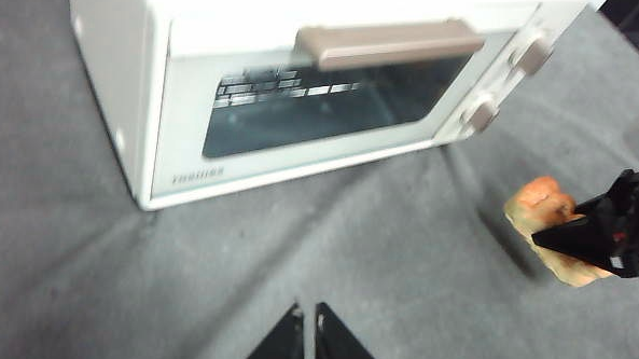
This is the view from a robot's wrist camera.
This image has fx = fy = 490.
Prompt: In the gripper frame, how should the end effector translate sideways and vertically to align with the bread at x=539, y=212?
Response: right by 21.8 centimetres, down by 10.2 centimetres

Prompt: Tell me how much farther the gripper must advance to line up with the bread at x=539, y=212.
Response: about 31.9 centimetres

